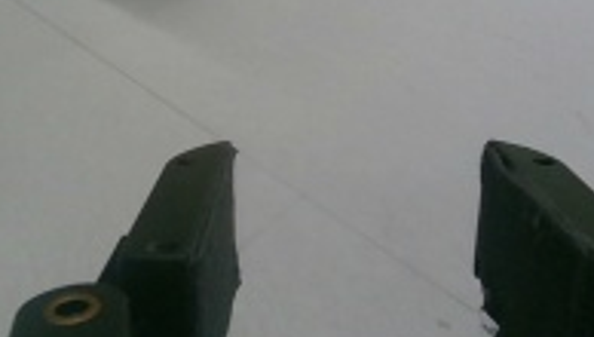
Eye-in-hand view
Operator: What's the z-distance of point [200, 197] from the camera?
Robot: 8.8 centimetres
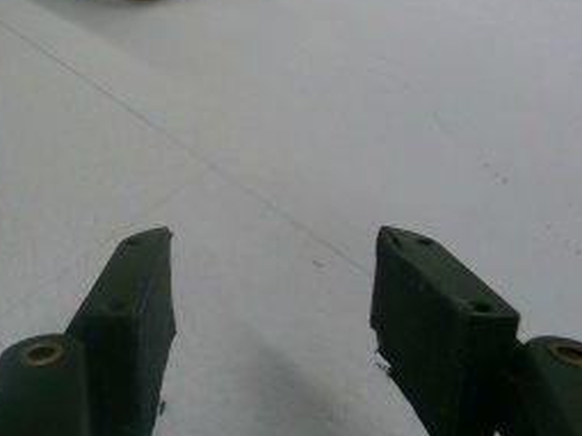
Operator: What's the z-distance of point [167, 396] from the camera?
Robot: 12.7 centimetres
